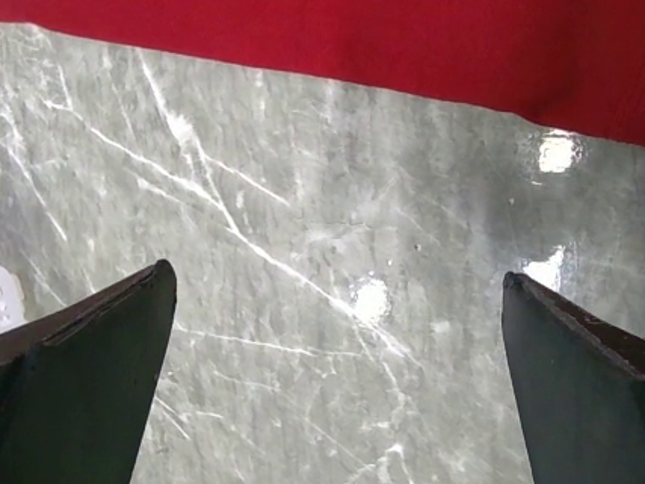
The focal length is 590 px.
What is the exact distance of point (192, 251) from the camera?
324 mm

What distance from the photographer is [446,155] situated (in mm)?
231

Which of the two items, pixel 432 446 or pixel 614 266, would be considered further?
pixel 432 446

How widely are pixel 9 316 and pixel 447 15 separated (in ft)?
1.155

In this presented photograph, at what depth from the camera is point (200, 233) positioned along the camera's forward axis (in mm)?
318

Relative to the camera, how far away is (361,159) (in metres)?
0.253

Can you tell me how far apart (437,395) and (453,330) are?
0.031m

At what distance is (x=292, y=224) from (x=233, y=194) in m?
0.039

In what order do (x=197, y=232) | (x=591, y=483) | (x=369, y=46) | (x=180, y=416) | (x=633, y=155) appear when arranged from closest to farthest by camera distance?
(x=591, y=483)
(x=633, y=155)
(x=369, y=46)
(x=197, y=232)
(x=180, y=416)

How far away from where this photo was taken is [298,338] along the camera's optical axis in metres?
0.292

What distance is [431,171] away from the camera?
0.236 meters

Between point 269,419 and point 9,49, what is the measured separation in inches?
11.50

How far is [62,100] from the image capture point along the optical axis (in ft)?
1.208

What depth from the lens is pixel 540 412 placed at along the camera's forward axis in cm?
11.8

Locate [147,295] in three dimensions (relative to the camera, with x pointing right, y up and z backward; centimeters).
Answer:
(-3.8, -1.2, -13.4)

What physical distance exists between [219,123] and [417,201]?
114mm

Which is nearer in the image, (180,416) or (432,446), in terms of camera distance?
(432,446)

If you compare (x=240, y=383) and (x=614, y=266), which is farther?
(x=240, y=383)

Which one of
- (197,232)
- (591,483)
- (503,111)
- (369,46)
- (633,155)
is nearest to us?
(591,483)

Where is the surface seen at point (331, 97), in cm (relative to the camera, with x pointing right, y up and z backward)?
(0.4, 6.3, -25.6)

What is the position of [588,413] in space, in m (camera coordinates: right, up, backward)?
(0.042, -0.027, -0.092)

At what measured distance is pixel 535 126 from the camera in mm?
209

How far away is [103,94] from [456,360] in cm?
24.7
